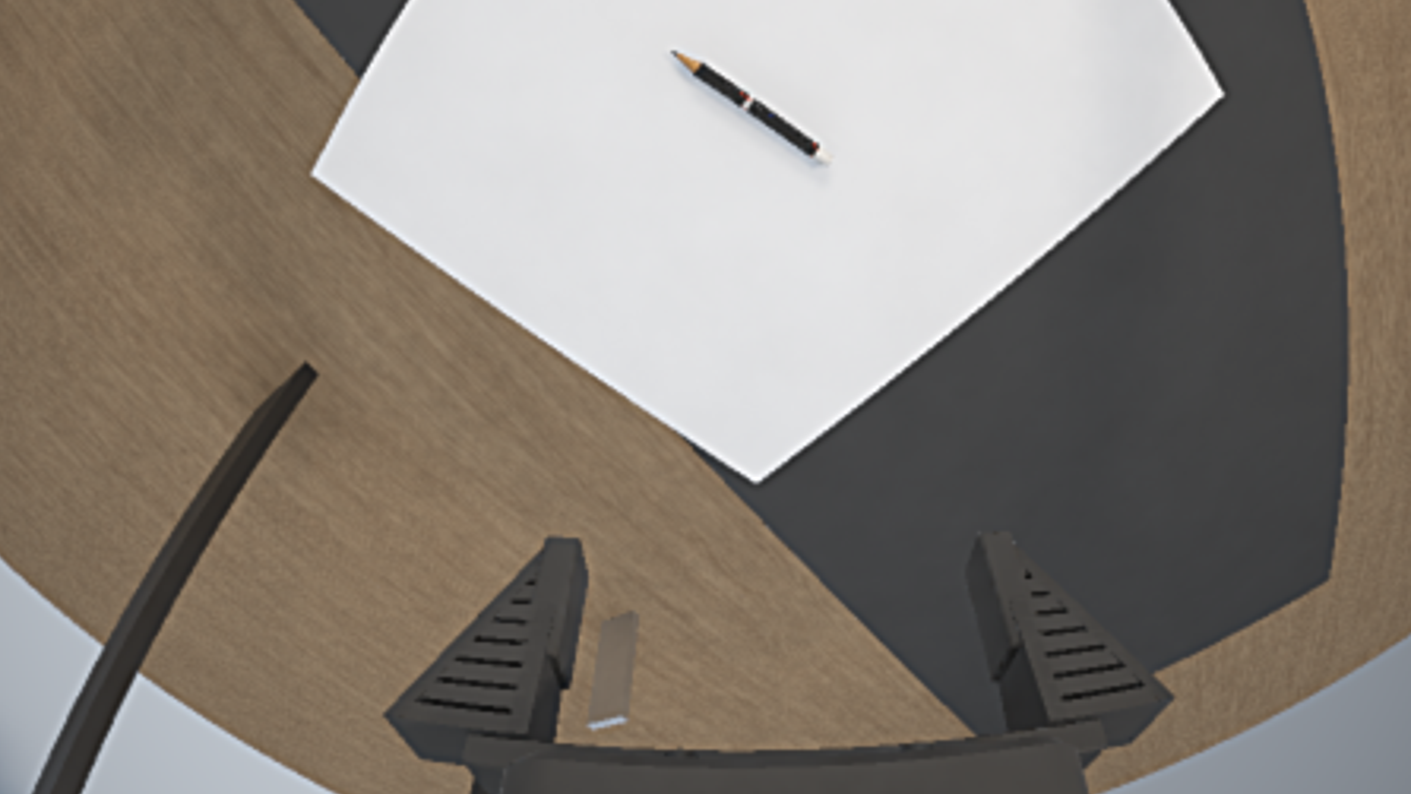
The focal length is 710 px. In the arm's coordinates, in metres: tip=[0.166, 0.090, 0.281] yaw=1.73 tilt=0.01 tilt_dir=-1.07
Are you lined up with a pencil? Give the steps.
Pencil: at (757, 109)
Where the gripper would land: (751, 120)
Gap right in the picture: about 0.003 m
Gap up in the picture: about 0.009 m
Picture right, in the arm's axes = (cos(yaw), sin(yaw)) = (cos(1.73), sin(1.73)) = (-0.159, 0.987)
Picture up, in the arm's axes = (-sin(yaw), cos(yaw)) = (-0.987, -0.159)
Move = gap right * picture right + gap up * picture up = 0.003 * (-0.159, 0.987) + 0.009 * (-0.987, -0.159) = (-0.009, 0.002) m
Target = tip + move = (0.166, 0.090) + (-0.009, 0.002) = (0.157, 0.092) m
Length of the move = sqrt((-0.009)^2 + 0.002^2) = 0.009 m
Lined up (within 0.02 m)? 0.009 < 0.02, so yes
